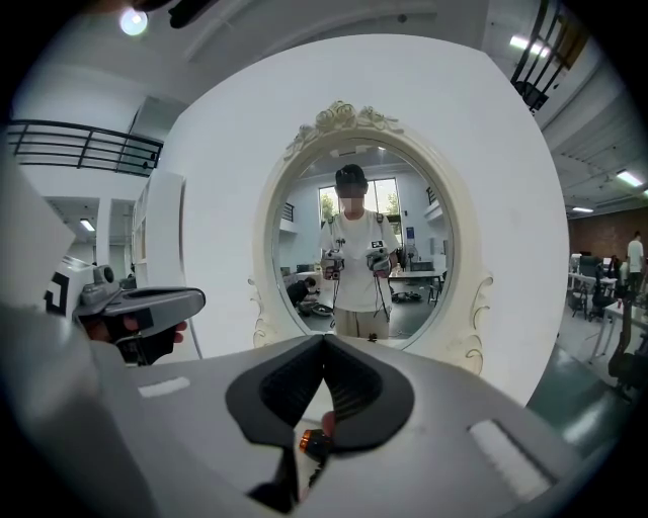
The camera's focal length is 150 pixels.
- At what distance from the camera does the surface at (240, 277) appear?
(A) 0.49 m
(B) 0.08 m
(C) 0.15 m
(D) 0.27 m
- A
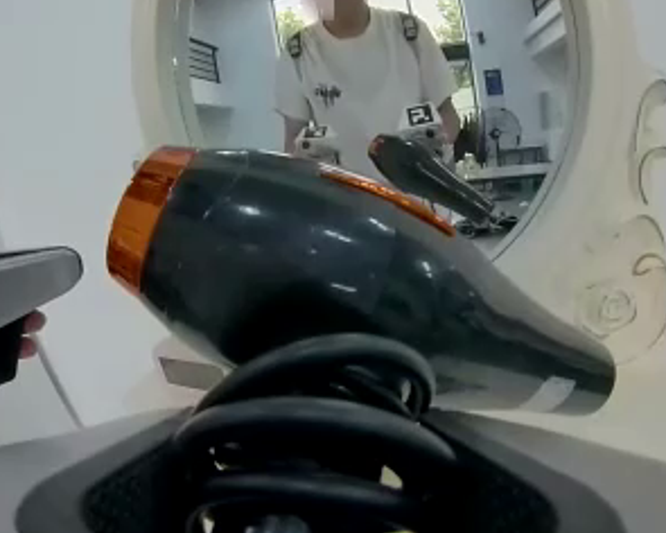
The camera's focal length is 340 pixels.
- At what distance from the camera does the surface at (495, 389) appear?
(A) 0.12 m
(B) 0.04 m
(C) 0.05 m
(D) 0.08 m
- A
